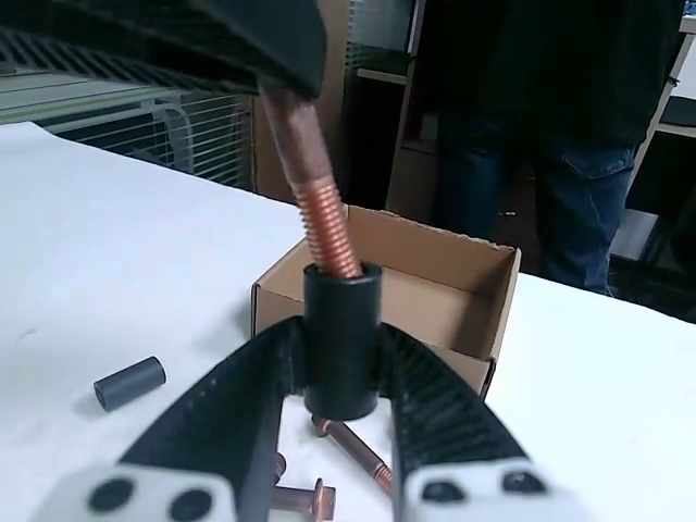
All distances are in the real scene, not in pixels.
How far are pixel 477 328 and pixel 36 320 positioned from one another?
0.309m

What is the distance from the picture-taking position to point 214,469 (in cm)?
8.1

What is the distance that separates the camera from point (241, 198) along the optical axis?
526mm

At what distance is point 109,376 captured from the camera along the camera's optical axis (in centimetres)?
26.8

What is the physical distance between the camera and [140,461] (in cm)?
8.2

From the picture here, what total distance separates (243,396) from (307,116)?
61 millimetres

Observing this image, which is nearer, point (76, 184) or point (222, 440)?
point (222, 440)

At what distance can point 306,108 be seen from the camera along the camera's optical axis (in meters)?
0.107

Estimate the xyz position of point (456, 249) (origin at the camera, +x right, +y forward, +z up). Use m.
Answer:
(0.086, 0.424, 0.010)

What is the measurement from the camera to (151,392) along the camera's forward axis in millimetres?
278

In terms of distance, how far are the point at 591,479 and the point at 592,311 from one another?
0.597 ft

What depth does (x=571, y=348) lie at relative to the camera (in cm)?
36.7

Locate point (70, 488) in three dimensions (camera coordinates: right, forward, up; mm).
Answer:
(-43, 74, -34)

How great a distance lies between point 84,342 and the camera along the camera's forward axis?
0.305 metres

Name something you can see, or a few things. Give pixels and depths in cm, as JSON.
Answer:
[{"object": "upright sleeve", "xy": [342, 326], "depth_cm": 12.1}]

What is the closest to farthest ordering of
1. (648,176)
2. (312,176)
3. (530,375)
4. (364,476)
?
(312,176)
(364,476)
(530,375)
(648,176)

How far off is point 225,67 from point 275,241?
350mm

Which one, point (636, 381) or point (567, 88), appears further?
point (567, 88)
